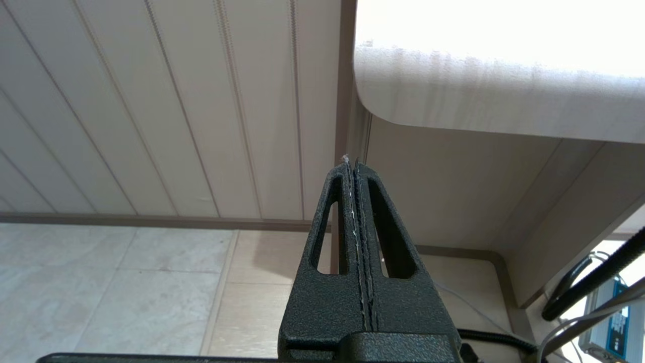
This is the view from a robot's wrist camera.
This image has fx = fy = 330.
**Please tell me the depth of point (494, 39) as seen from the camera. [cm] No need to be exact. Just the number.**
19

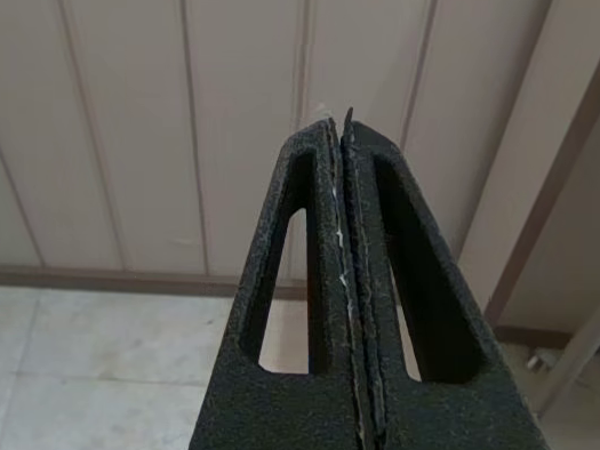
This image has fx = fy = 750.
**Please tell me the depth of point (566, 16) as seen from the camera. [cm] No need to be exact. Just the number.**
61

